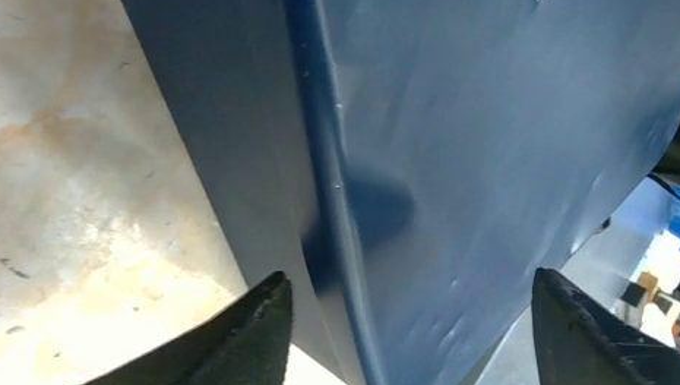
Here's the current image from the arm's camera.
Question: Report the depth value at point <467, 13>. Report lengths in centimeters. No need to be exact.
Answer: About 12 cm from the camera.

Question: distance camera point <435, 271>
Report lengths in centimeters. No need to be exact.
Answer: It's about 15 cm away.

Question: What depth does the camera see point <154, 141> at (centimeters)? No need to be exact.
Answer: Roughly 16 cm from the viewpoint.

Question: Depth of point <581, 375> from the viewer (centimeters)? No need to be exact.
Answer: Its depth is about 10 cm.

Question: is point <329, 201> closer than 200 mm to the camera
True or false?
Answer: True

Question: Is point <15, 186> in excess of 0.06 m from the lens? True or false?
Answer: True

